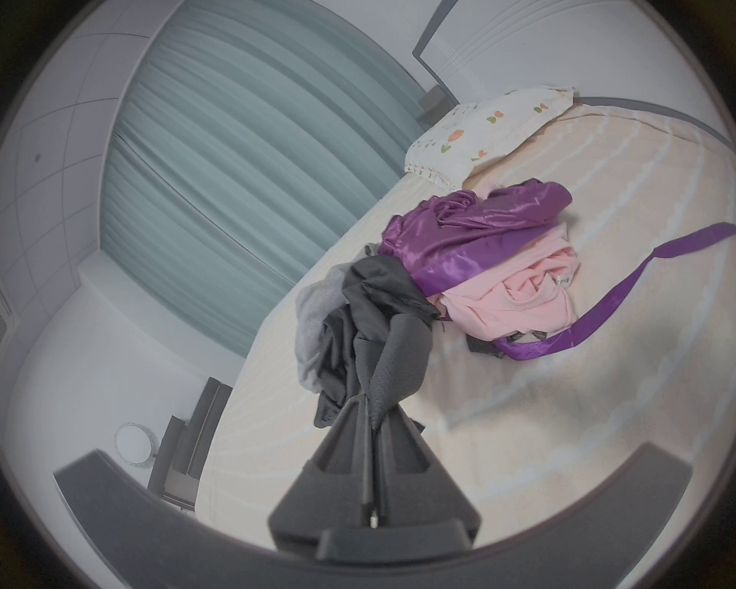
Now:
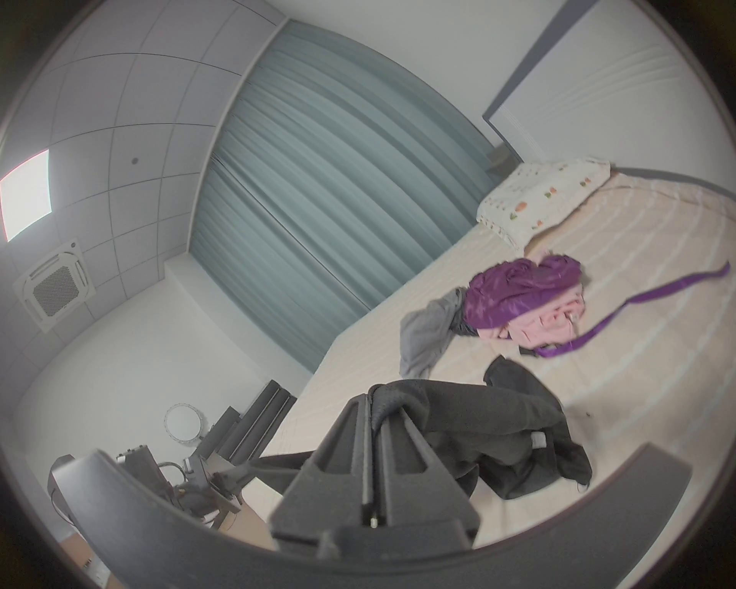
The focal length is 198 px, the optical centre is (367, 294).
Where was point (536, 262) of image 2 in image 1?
[483, 196]
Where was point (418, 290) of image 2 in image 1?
[338, 256]
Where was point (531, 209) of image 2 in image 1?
[469, 136]
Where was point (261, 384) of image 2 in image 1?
[200, 384]
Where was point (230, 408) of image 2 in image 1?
[173, 418]
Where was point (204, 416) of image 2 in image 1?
[151, 431]
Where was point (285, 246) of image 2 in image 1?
[195, 224]
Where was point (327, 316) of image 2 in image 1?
[253, 299]
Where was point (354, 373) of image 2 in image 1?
[270, 368]
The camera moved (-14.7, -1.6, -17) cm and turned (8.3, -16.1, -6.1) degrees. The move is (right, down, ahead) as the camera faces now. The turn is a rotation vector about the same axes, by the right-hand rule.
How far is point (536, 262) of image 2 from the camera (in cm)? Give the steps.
Same point in image 1: (483, 196)
Lens distortion: too large to triangulate
Depth by eye ≈ 40.0 cm
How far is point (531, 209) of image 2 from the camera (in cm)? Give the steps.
Same point in image 1: (469, 136)
Lens distortion: too large to triangulate
Depth by eye ≈ 49.1 cm
